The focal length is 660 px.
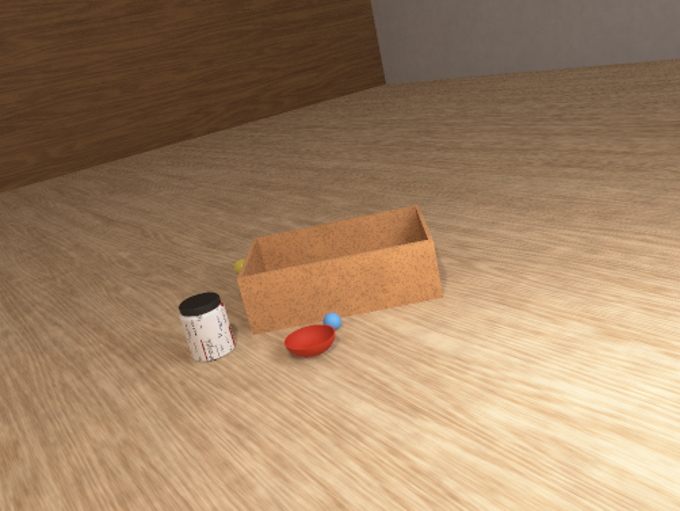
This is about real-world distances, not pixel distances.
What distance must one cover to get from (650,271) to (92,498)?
0.99m

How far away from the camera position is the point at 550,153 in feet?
7.04

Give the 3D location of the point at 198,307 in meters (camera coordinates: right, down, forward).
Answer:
(-0.255, 0.093, 1.188)

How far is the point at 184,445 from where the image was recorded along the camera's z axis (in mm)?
974

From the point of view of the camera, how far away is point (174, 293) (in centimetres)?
162.8

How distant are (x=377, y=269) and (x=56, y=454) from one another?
0.62m

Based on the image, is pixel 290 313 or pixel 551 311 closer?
pixel 551 311

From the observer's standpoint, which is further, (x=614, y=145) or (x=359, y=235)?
(x=614, y=145)

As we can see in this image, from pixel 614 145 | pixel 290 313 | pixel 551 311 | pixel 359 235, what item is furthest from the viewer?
pixel 614 145

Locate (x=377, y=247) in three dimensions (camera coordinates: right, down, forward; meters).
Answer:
(0.085, -0.018, 1.497)

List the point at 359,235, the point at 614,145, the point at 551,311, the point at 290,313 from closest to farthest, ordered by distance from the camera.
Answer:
1. the point at 551,311
2. the point at 290,313
3. the point at 359,235
4. the point at 614,145

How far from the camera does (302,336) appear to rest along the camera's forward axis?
1.20m

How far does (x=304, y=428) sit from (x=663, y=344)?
537mm

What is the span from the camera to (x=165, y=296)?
5.320ft

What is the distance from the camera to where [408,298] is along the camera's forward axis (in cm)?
126.6

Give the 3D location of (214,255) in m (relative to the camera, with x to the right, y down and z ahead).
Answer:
(-0.354, 0.000, 1.861)

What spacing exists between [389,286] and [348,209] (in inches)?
31.28

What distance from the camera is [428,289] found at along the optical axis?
125.9cm

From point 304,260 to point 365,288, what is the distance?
0.29 metres

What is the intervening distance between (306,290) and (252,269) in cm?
16.8

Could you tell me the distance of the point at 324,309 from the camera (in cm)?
127.4

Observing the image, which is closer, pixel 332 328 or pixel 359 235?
pixel 332 328

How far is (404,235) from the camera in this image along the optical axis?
4.879 feet
